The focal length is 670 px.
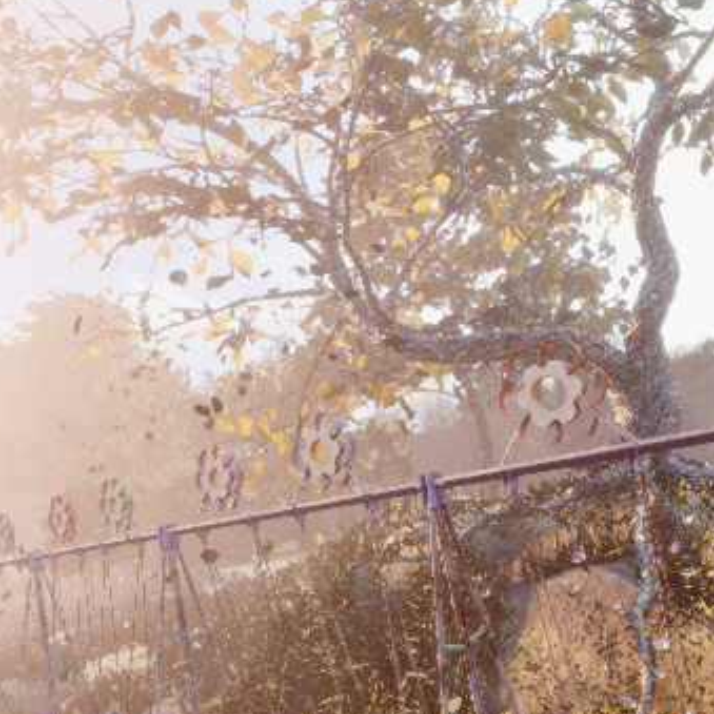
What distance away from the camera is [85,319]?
58.7 meters

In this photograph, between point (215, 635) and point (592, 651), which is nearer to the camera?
point (592, 651)

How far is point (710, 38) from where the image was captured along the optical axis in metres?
18.9

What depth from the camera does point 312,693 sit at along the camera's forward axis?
17311 mm

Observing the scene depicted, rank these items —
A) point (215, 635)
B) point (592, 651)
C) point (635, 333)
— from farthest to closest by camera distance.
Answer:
1. point (215, 635)
2. point (635, 333)
3. point (592, 651)

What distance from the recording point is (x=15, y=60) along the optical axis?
1782 cm

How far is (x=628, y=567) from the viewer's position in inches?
648

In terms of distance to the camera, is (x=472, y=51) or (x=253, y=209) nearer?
(x=253, y=209)

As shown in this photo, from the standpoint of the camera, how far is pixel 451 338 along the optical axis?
21849 millimetres

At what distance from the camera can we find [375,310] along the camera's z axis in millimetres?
22091

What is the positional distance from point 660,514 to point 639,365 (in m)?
5.26

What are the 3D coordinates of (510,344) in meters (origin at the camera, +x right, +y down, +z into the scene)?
(4.64, -0.30, 21.35)

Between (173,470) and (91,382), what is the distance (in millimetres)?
11142

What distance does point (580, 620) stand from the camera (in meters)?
15.0

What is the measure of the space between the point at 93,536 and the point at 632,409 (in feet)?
116

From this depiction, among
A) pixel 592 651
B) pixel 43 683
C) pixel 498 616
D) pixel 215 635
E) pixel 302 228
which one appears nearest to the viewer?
pixel 592 651

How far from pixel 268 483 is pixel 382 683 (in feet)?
136

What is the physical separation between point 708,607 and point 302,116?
18902 mm

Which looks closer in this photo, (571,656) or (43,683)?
(571,656)

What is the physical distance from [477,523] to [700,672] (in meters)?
7.64

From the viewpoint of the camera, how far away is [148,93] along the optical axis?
18.7 meters

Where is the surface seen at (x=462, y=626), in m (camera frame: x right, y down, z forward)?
(1.25, 3.28, 8.05)

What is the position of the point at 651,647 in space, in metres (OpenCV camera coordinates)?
(5.73, 5.75, 13.35)
